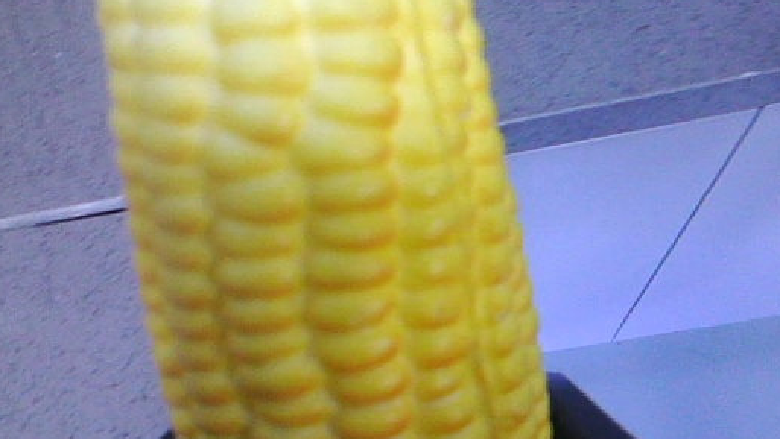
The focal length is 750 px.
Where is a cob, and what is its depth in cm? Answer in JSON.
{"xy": [326, 230], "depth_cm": 7.5}
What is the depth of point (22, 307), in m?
0.457
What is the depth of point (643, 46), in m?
0.489
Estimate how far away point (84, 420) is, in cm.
42.5
